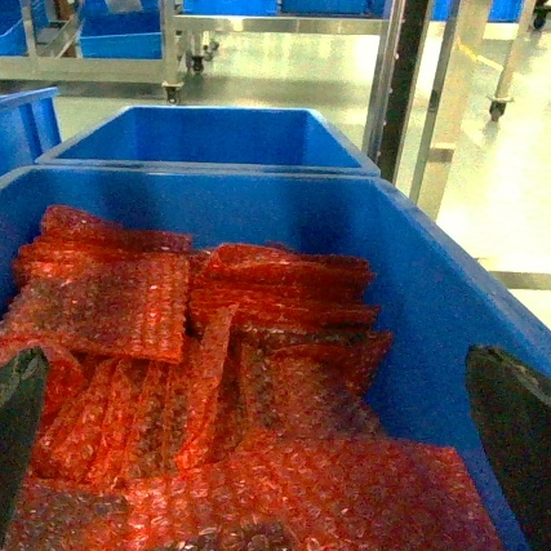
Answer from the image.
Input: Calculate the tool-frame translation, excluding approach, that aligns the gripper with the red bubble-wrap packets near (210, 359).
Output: left 8 mm, down 156 mm
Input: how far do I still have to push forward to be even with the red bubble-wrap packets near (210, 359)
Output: 176 mm
